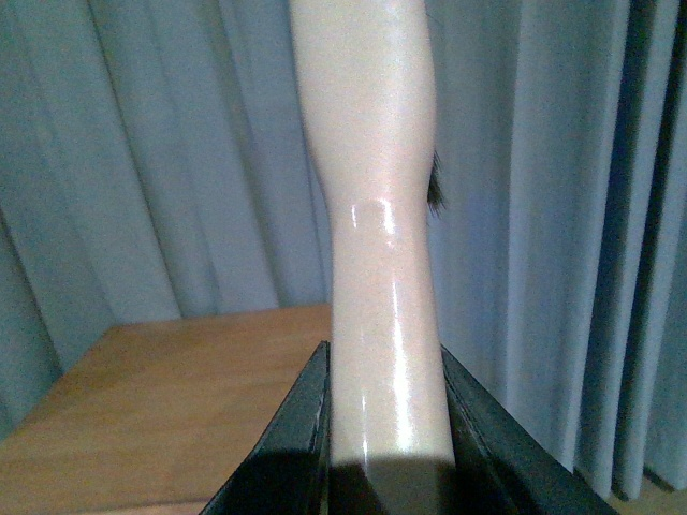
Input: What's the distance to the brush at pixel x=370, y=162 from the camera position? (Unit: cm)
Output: About 9.8cm
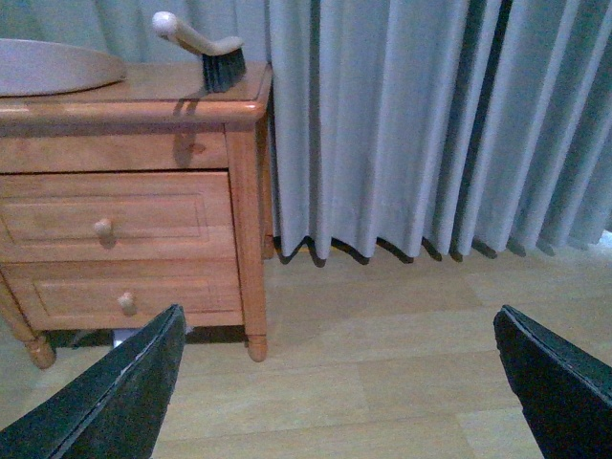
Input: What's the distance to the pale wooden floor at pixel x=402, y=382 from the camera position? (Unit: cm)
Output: About 74.0cm
